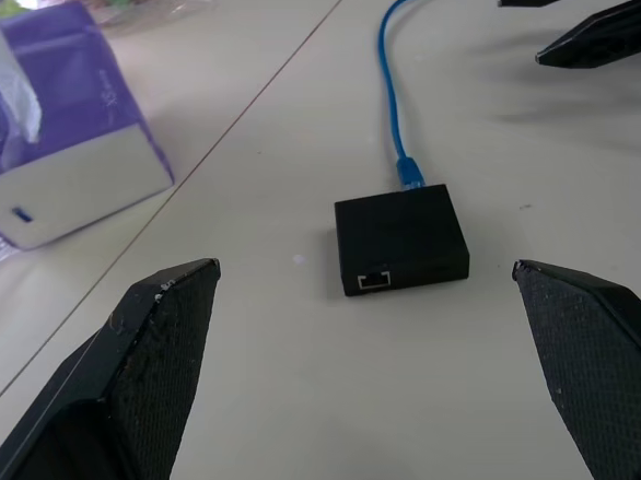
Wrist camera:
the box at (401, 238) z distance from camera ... 185 mm
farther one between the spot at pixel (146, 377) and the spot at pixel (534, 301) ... the spot at pixel (534, 301)
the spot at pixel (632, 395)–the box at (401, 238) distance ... 126 mm
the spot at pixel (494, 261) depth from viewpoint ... 184 mm
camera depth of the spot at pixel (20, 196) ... 205 mm
